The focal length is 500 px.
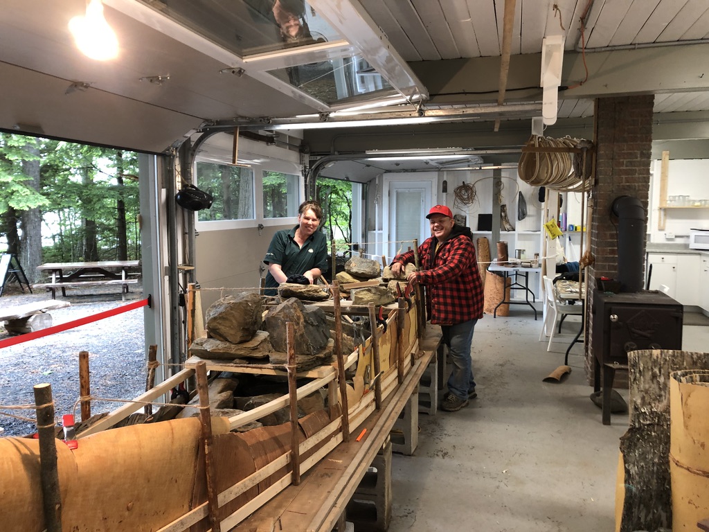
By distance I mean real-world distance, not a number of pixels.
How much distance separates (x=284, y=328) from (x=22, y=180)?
363cm

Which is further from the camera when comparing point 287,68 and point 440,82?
point 440,82

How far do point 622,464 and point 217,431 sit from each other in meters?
1.96

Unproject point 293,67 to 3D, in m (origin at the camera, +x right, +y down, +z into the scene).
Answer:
(-0.36, -1.17, 2.97)

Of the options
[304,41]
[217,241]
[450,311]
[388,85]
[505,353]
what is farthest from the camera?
[505,353]

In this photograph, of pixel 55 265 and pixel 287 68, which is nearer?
pixel 287 68

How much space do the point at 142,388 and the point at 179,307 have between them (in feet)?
5.10

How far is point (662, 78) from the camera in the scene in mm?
4445

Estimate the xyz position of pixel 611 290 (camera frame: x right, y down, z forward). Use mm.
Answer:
(2346, 225, 4613)

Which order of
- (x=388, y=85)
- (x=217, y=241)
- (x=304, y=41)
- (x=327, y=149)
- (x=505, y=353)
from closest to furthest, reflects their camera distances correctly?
(x=304, y=41) → (x=388, y=85) → (x=217, y=241) → (x=505, y=353) → (x=327, y=149)

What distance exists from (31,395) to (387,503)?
14.0 ft

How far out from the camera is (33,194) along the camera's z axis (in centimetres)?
483

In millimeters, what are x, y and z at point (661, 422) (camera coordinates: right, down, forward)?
(1507, 770, 2477)

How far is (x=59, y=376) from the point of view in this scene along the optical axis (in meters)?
5.56

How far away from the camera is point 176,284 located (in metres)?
4.91

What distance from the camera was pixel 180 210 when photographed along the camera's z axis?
485 cm

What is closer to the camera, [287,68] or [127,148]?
[287,68]

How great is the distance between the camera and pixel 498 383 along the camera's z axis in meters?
5.45

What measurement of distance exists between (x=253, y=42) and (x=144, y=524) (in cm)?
221

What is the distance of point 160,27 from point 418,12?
2056mm

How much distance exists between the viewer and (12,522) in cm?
127

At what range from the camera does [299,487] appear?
2.10 m

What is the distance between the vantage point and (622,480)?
8.13 feet
